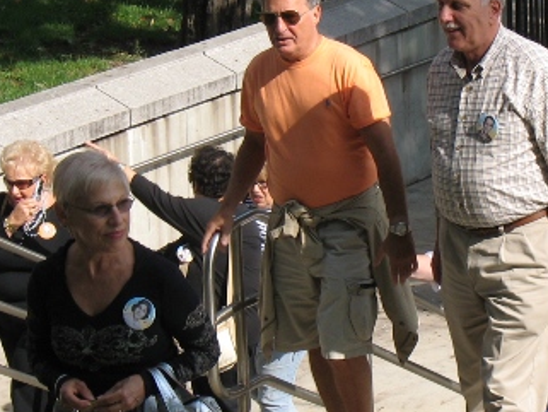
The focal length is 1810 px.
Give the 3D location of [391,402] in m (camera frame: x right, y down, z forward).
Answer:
(0.58, 0.97, 8.93)

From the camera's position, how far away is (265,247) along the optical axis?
236 inches

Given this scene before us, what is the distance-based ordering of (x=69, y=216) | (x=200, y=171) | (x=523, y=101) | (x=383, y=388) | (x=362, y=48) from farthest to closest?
(x=362, y=48), (x=383, y=388), (x=200, y=171), (x=523, y=101), (x=69, y=216)

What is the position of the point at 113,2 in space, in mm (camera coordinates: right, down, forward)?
(-1179, -1500, 13510)

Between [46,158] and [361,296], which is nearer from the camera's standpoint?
[361,296]

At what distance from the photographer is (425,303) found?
10.4 m

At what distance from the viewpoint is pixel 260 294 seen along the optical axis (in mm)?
6088

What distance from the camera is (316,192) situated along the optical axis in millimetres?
5841

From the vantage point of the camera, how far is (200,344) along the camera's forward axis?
4.49 metres

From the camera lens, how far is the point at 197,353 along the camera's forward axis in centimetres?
450

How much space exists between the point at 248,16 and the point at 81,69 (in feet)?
3.93

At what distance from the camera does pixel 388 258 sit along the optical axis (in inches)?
228

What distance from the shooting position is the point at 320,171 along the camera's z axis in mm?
5828

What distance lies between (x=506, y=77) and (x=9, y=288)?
2.55 metres

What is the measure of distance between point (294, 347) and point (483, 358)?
0.79m

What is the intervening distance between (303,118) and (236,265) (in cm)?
65

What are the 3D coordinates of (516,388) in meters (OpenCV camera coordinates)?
(0.72, 0.55, 5.37)

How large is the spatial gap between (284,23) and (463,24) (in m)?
0.76

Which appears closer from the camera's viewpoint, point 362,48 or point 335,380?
point 335,380

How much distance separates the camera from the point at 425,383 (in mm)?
9149

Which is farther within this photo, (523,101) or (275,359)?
(275,359)

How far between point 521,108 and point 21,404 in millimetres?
2961

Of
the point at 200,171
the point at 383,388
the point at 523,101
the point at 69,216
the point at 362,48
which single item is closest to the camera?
the point at 69,216
